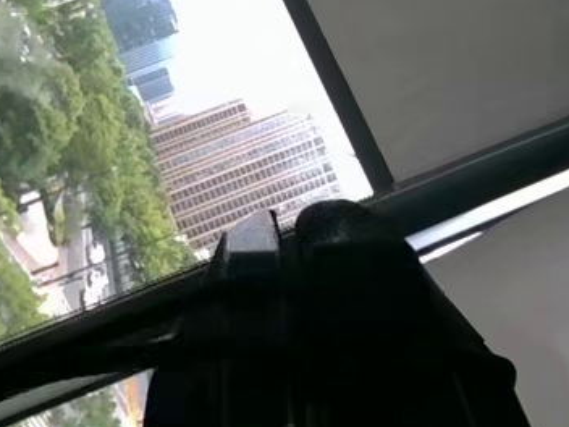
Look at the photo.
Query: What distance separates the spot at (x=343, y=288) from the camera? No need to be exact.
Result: 3 in
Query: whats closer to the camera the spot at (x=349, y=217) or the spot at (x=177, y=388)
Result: the spot at (x=177, y=388)
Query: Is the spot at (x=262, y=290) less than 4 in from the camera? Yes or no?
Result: yes
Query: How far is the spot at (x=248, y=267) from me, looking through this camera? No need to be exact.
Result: 3 in
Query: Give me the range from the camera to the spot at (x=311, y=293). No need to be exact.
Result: 3 in
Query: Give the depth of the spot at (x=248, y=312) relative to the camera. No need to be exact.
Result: 3 in
